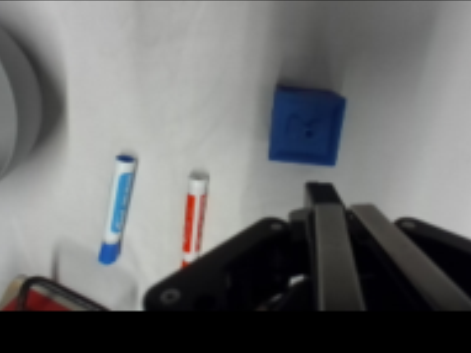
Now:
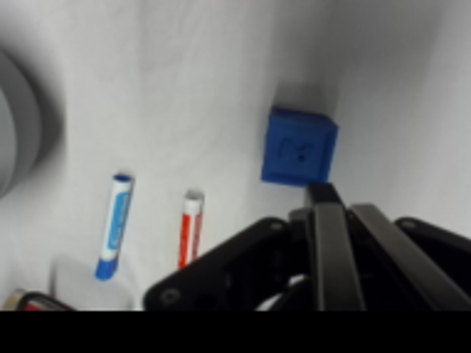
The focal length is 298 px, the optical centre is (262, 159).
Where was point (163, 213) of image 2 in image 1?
[168, 195]
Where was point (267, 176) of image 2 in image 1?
[275, 154]
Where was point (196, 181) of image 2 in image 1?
[200, 161]
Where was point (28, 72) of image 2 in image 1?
[28, 50]
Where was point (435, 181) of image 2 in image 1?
[441, 159]
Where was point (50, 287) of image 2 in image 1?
[53, 272]
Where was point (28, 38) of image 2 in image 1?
[28, 14]
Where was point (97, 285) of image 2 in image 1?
[100, 269]
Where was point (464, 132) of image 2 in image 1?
out of view
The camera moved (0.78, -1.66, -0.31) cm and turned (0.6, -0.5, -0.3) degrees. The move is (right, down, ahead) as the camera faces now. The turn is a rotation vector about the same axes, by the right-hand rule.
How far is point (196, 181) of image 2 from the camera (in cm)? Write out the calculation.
In image 1: (200, 161)
Lens distortion: small
With the camera's turn undone = (200, 161) rotated by (-0.6, 0.5, 0.3) degrees = (203, 164)
Parallax in y = 164 - 181 = -17 px
Pixels from centre = 164 - 159 = 5 px
Depth = (focal length * move down - pixels from centre * move ahead) / parallax = (298 * (-1.66) - 5 * (-0.31)) / (-17) = (-494.68 - (-1.55)) / (-17) = -493.13 / (-17) = 29.0 cm
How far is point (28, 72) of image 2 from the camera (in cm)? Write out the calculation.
In image 1: (28, 50)
Lens distortion: small
With the camera's turn undone = (28, 50) rotated by (-0.6, 0.5, 0.3) degrees = (34, 53)
Parallax in y = 53 - 72 = -19 px
Pixels from centre = 53 - 159 = -106 px
Depth = (focal length * move down - pixels from centre * move ahead) / parallax = (298 * (-1.66) - (-106) * (-0.31)) / (-19) = (-494.68 - 32.86) / (-19) = -527.54 / (-19) = 27.8 cm
